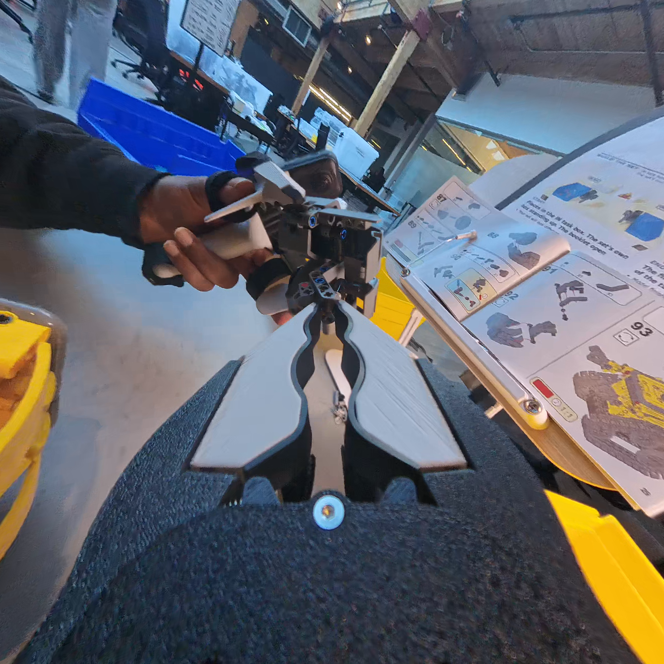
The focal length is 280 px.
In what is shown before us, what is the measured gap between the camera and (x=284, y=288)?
24.4 cm

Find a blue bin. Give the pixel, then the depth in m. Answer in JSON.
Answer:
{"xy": [154, 136], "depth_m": 0.533}

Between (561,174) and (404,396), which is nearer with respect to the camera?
(404,396)

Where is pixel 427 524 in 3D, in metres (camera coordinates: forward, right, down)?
(0.050, 0.017, 0.035)

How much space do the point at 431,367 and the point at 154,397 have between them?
23.4 cm

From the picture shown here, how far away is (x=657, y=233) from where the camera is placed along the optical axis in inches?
9.90

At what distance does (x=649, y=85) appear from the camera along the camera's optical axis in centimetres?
302.1

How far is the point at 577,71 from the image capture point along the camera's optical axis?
358.1cm

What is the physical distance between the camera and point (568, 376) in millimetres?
229

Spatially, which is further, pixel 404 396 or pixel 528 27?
pixel 528 27

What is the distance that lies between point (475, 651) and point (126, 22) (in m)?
6.08

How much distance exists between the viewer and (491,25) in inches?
160.12

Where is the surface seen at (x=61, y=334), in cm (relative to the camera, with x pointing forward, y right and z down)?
(11.7, -11.4, 0.1)

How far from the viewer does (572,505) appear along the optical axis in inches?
11.08

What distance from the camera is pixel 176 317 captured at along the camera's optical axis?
0.31 meters

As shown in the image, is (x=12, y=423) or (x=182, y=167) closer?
(x=12, y=423)

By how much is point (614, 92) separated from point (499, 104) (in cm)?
155.1

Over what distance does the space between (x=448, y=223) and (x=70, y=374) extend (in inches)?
16.50

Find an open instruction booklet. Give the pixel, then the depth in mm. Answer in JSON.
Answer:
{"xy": [538, 287], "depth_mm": 270}
